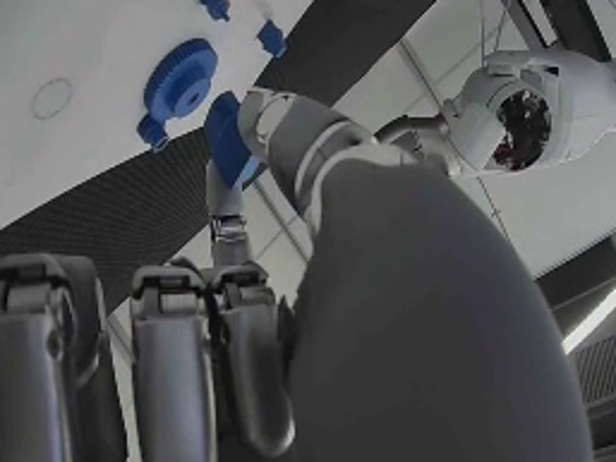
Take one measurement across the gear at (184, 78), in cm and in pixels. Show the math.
True size ≈ 6.1 cm
Endpoints: (150, 113), (215, 49)
Size in pixels = √((215 - 150)² + (113 - 49)²) = 91 px
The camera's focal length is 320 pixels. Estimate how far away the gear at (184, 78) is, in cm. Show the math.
Depth = focal length · true size / size in pixels = 320 · 6.1 / 91 = 21.5 cm
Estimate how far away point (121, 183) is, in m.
0.30
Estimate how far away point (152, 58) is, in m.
0.19
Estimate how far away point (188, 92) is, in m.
0.22
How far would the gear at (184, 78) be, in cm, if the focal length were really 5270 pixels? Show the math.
Depth = focal length · true size / size in pixels = 5270 · 6.1 / 91 = 353.3 cm
